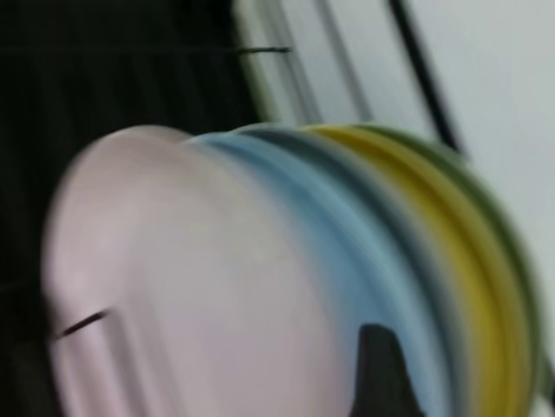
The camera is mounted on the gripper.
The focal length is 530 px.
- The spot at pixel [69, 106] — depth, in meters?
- approximately 0.31 meters
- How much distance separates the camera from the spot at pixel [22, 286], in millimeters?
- approximately 258 millimeters
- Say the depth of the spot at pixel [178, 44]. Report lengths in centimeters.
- approximately 38 centimeters
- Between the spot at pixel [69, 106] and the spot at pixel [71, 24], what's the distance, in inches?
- approximately 2 inches
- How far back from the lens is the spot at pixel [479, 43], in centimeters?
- approximately 26 centimeters
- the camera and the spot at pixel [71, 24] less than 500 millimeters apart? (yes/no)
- yes
